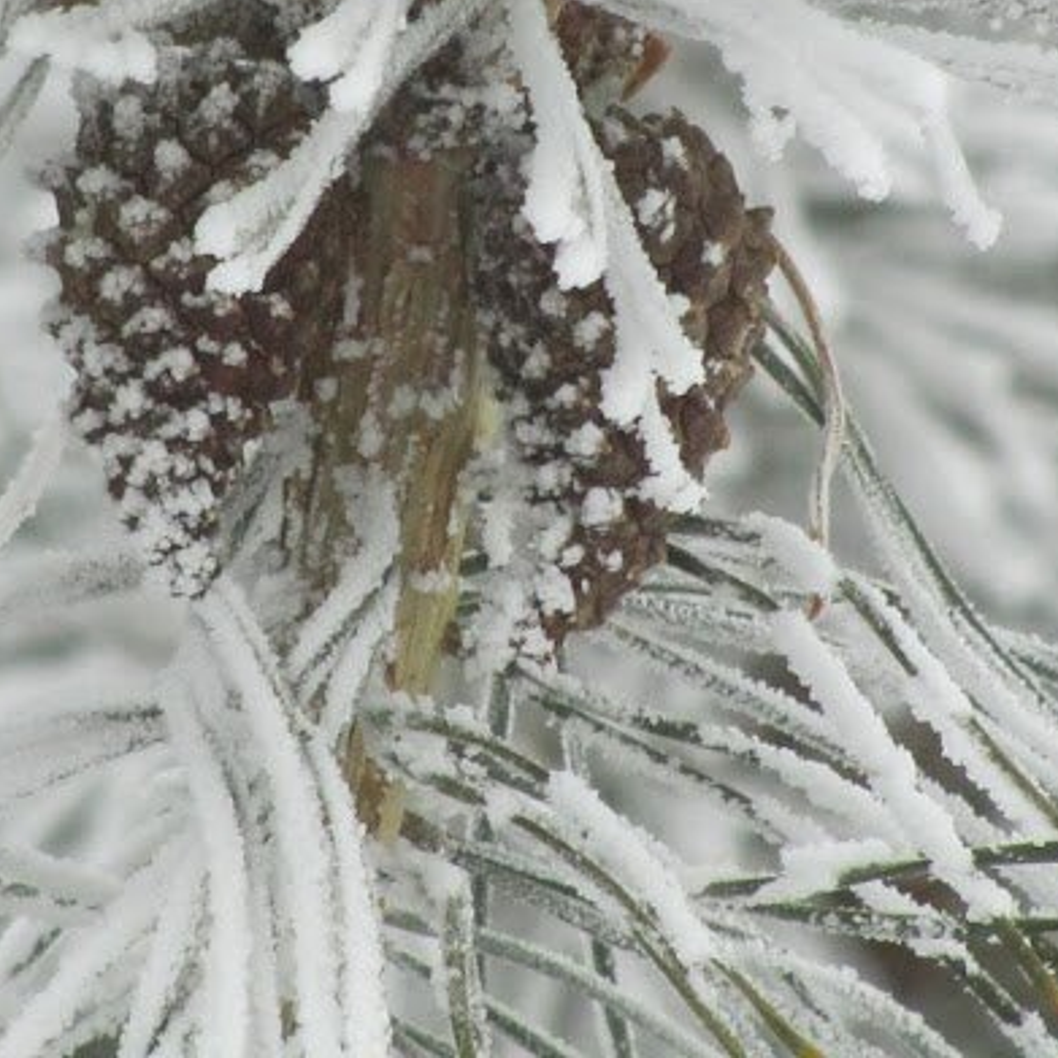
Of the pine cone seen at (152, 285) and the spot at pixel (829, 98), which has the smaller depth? spot at pixel (829, 98)
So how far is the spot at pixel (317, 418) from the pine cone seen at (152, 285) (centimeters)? 3.5
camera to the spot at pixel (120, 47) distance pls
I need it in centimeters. 33.6
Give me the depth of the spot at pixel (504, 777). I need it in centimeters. 39.8
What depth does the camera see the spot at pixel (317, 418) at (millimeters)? 406
